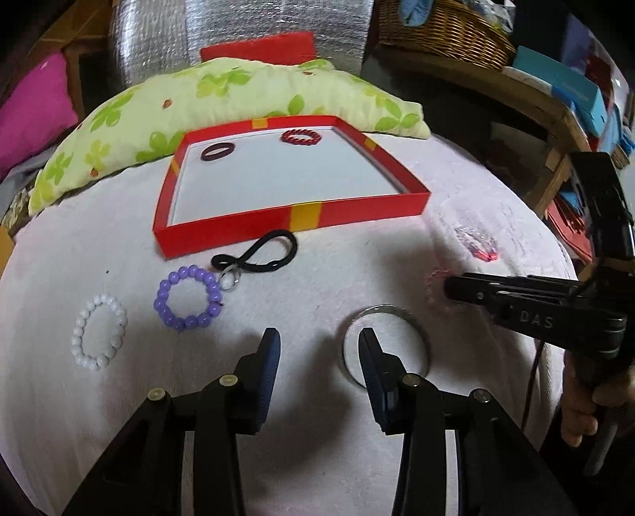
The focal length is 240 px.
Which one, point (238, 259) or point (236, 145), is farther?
point (236, 145)

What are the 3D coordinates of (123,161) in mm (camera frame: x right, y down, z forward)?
(-331, -189, 284)

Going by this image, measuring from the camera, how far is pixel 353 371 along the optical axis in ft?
0.46

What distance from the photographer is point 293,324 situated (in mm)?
156

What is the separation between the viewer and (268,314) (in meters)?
0.16

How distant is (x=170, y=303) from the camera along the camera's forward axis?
157 millimetres

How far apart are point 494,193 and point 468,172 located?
0.07 m

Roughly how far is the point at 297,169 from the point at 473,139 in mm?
843

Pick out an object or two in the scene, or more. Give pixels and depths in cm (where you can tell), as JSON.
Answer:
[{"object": "black hair tie", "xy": [258, 256]}, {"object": "dark ring", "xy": [217, 152]}, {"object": "green floral pillow", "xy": [237, 91], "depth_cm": 31.0}, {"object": "metal bangle", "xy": [412, 322]}, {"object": "red bead bracelet", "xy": [300, 137]}, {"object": "small silver ring", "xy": [230, 278]}]

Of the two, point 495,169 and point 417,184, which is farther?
point 495,169

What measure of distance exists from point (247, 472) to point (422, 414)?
0.10 metres

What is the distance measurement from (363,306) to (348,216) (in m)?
0.09

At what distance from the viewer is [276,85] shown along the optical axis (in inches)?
12.83

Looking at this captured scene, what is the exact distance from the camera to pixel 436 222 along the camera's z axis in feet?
0.81

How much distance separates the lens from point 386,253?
20.4cm

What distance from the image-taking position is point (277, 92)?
328 millimetres

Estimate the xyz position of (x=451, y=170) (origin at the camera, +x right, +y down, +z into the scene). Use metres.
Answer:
(0.247, -0.188, 0.372)
